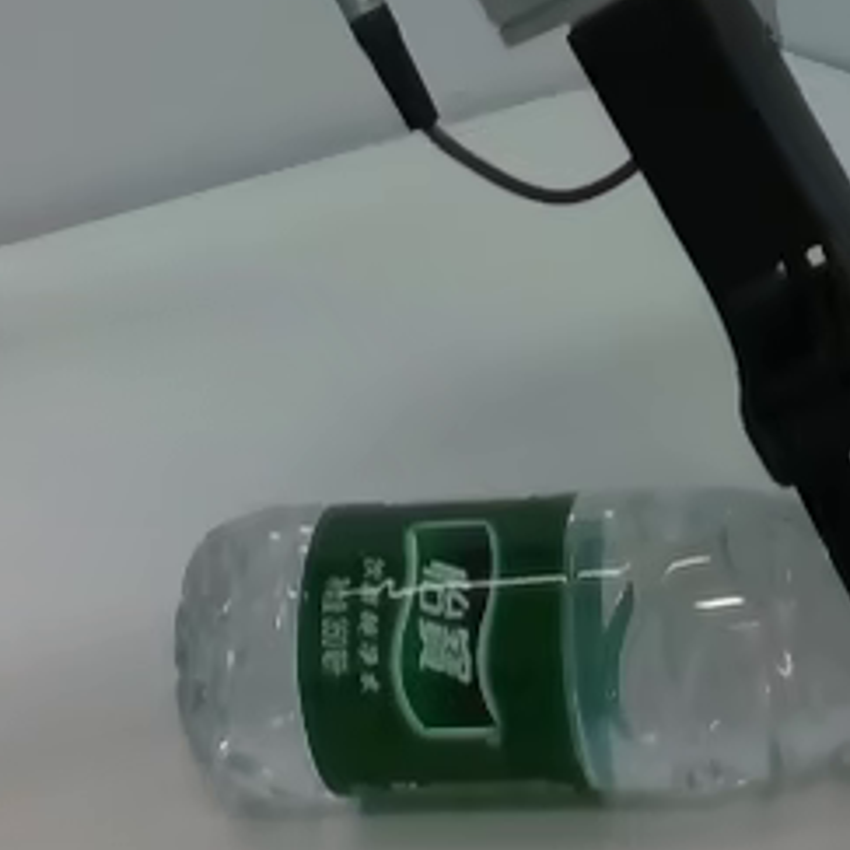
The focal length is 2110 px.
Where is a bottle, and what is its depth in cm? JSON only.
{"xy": [620, 648], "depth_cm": 40.6}
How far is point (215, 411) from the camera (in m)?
0.658
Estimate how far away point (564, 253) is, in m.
0.742
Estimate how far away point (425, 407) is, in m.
0.636
